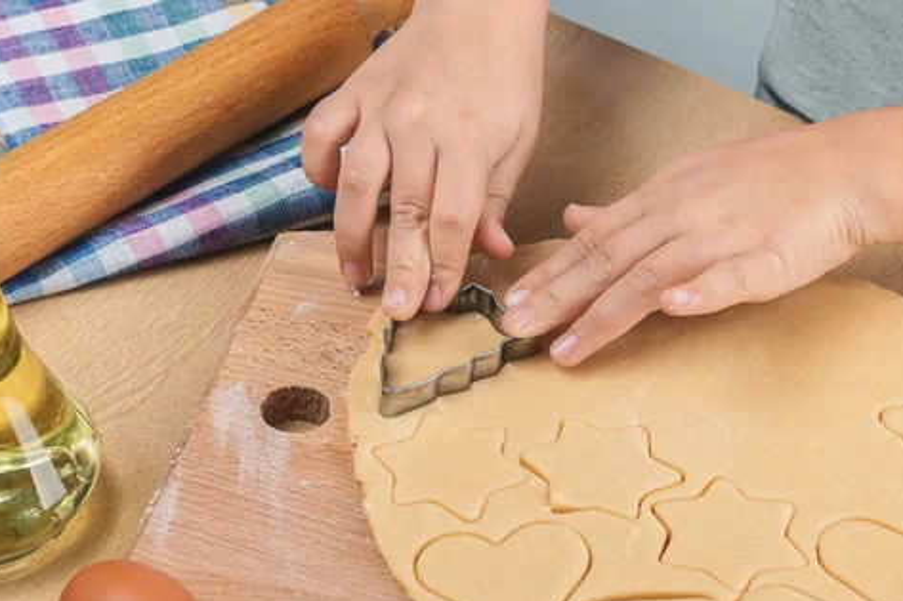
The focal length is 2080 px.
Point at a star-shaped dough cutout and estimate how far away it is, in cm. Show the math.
Location: (600, 468)
Edges: (522, 460), (682, 477)
Size in the image = sqrt((682 - 522)^2 + (477 - 460)^2) = 161 px
Physical size ≈ 6.1 cm
Distance = focal length * physical size / size in the image = 2080 * 6.1 / 161 = 78.8 cm
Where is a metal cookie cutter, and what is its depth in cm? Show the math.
Location: (455, 373)
Edges: (380, 407), (504, 311)
Size in the image = sqrt((504 - 380)^2 + (407 - 311)^2) = 157 px
Physical size ≈ 6.1 cm
Distance = focal length * physical size / size in the image = 2080 * 6.1 / 157 = 80.8 cm
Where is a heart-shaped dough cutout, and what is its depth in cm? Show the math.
Location: (506, 575)
Edges: (417, 575), (587, 573)
Size in the image = sqrt((587 - 417)^2 + (575 - 573)^2) = 170 px
Physical size ≈ 6.1 cm
Distance = focal length * physical size / size in the image = 2080 * 6.1 / 170 = 74.6 cm
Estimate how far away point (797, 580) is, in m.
0.746
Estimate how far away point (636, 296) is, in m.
0.816
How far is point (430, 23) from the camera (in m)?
0.894
